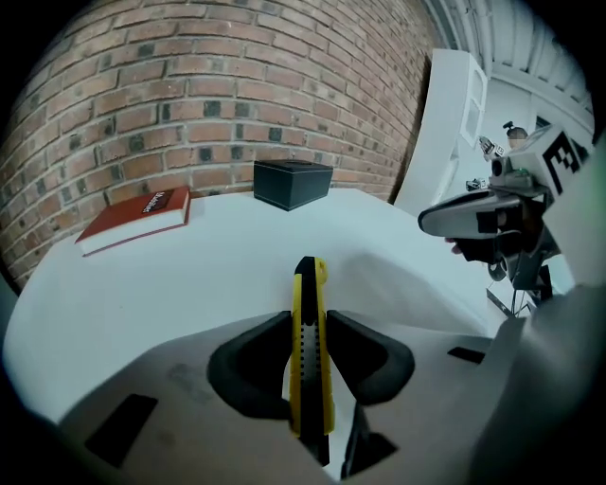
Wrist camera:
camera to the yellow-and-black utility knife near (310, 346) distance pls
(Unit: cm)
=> 9.1
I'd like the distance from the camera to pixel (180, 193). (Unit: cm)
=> 24.8
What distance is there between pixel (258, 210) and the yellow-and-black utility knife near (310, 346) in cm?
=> 27.5
